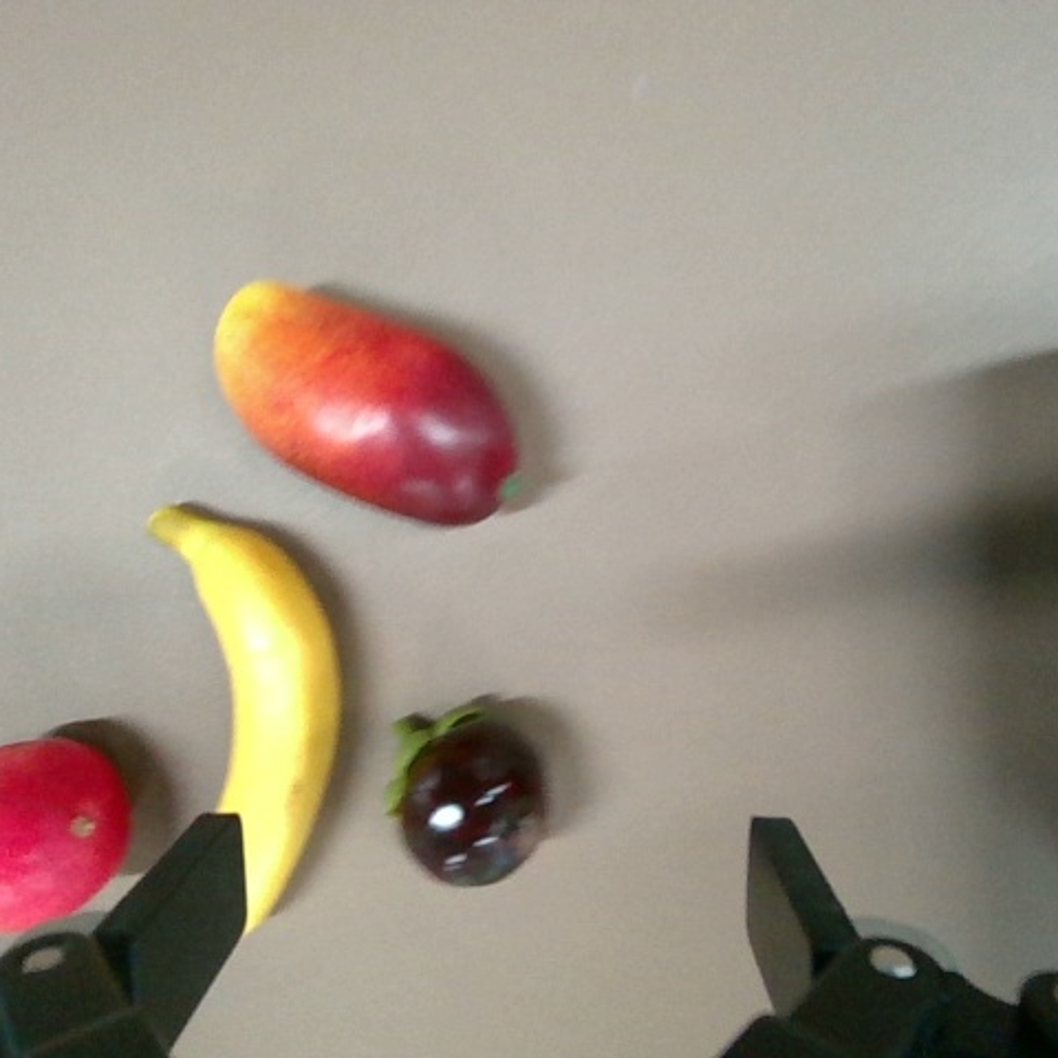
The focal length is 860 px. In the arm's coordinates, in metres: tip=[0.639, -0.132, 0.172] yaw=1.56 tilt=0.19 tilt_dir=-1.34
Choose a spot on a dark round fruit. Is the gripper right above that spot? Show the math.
Dark round fruit: at (470, 801)
Where the gripper would land: (604, 635)
Offset right in the picture ≈ -0.043 m
Offset up in the picture ≈ -0.049 m
Picture right, in the arm's axes = (cos(yaw), sin(yaw)) = (cos(1.56), sin(1.56)) = (0.011, 1.000)
Picture up, in the arm's axes = (-sin(yaw), cos(yaw)) = (-1.000, 0.011)
Move = offset right × picture right + offset up × picture up = -0.043 × (0.011, 1.000) + (-0.049) × (-1.000, 0.011) = (0.049, -0.044) m
New position = tip + move = (0.639, -0.132) + (0.049, -0.044) = (0.688, -0.176) m
Length of the move = √(0.049² + (-0.044)²) = 0.066 m
Lined up (within 0.02 m)? 0.066 ≥ 0.02, so no
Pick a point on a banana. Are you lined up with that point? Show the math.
Banana: at (270, 706)
Where the gripper would land: (604, 635)
Offset right in the picture ≈ -0.127 m
Offset up in the picture ≈ -0.021 m
Picture right, in the arm's axes = (cos(yaw), sin(yaw)) = (cos(1.56), sin(1.56)) = (0.011, 1.000)
Picture up, in the arm's axes = (-sin(yaw), cos(yaw)) = (-1.000, 0.011)
Move = offset right × picture right + offset up × picture up = -0.127 × (0.011, 1.000) + (-0.021) × (-1.000, 0.011) = (0.020, -0.127) m
New position = tip + move = (0.639, -0.132) + (0.020, -0.127) = (0.659, -0.259) m
Length of the move = √(0.020² + (-0.127)²) = 0.129 m
Lined up (within 0.02 m)? 0.129 ≥ 0.02, so no
